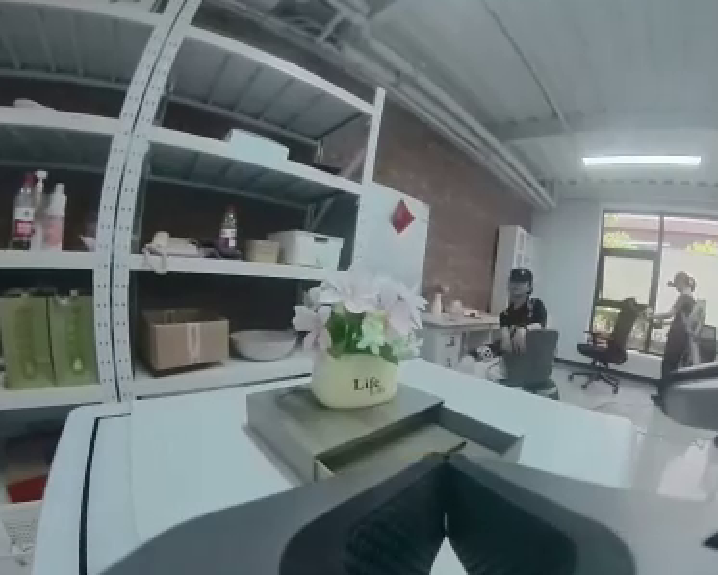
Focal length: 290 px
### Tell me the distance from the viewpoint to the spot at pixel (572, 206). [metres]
From where the picture was taken, the spot at pixel (572, 206) is about 3.724 m away.

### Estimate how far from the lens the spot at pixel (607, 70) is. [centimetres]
The estimated depth of the spot at pixel (607, 70) from the camera is 147.7 cm.

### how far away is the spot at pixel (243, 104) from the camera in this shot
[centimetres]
The spot at pixel (243, 104) appears at a camera distance of 145.9 cm.

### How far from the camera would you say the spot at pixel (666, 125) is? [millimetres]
Looking through the camera, the spot at pixel (666, 125) is about 1511 mm away.

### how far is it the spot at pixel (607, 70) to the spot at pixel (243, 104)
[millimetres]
distance from the spot at pixel (607, 70) to the spot at pixel (243, 104) is roughly 2583 mm

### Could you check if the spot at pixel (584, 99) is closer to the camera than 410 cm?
yes

